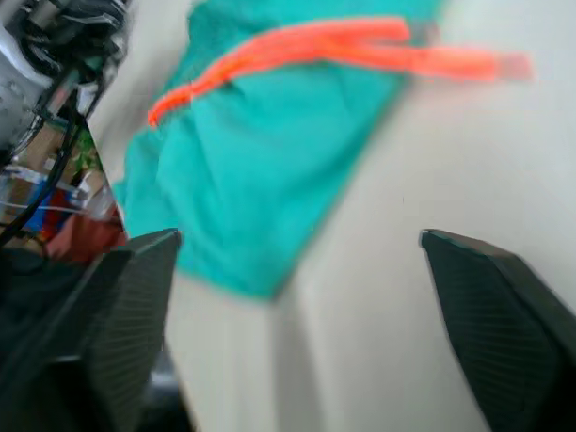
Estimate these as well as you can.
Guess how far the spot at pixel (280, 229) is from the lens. 172 millimeters
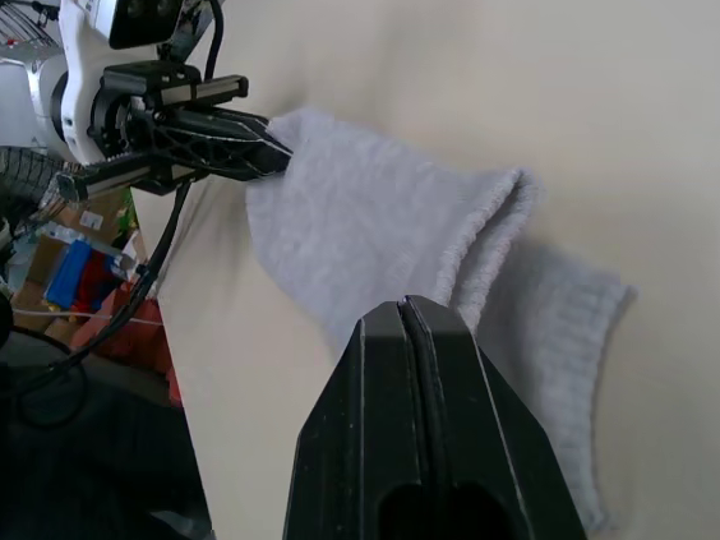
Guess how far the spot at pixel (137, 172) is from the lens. 264 millimeters
